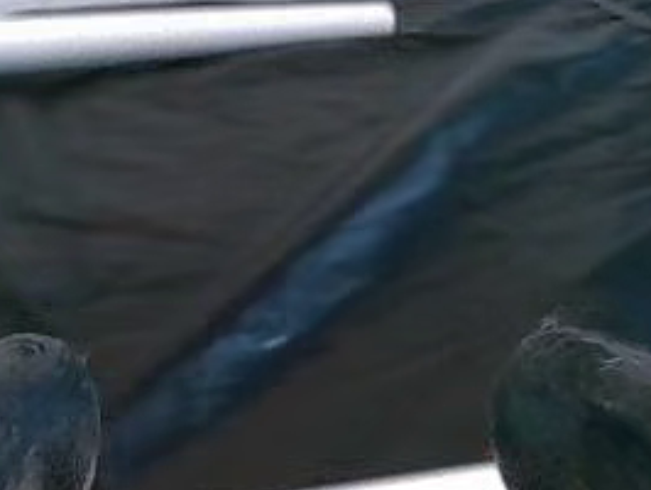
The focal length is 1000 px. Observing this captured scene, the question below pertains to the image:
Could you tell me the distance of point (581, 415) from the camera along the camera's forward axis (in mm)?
84

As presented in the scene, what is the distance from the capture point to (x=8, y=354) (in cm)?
9.0

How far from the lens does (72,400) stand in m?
0.090

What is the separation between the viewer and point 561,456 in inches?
3.42

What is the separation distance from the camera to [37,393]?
0.084 m
